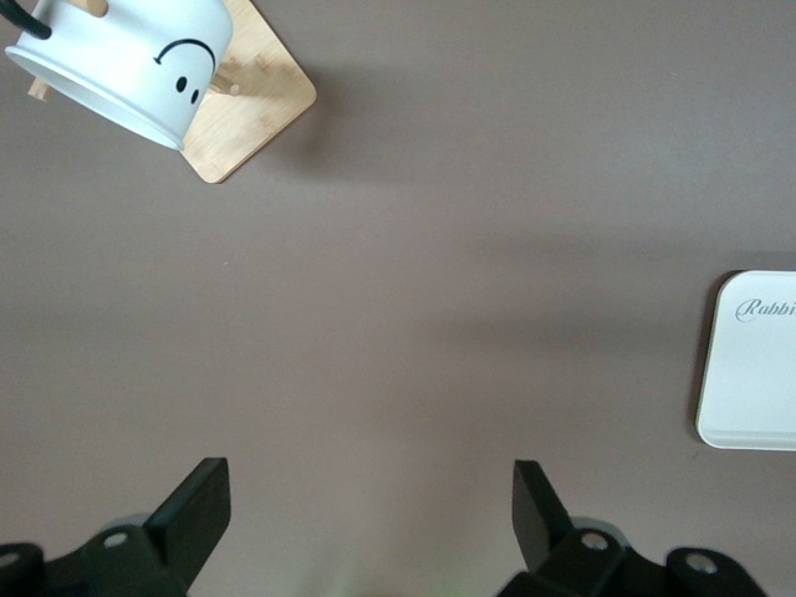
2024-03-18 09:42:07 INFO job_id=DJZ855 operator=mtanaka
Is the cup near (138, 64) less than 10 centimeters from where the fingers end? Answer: No
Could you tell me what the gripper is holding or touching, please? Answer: Nothing; it's empty.
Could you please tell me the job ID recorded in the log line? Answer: The job ID recorded in the log line is DJZ855.
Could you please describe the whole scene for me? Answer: The view looks down on a plain grey-brown surface, with a white mug hanging upside down on a wooden stand at the upper left. A white item with rounded corners and some printed lettering is partly in view at the right edge. Two black gripper fingers reach in from the bottom.
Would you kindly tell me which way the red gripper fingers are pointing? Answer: The gripper fingers are black rather than red, and they point inward and up from the bottom of the photo.
